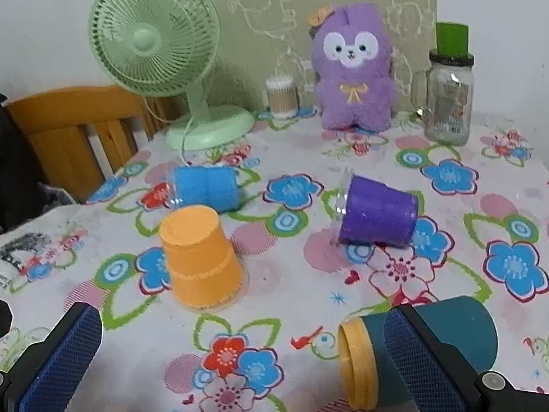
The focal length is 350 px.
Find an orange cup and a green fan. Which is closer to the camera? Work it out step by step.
Orange cup: pixel (202, 263), depth ≈ 28.3 cm
Green fan: pixel (154, 21), depth ≈ 43.6 cm
Comparison: 28.3 < 43.6
Closer: orange cup
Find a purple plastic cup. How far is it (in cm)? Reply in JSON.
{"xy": [371, 210], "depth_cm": 30.2}
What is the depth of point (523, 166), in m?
0.385
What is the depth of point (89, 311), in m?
0.102
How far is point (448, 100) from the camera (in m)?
0.426
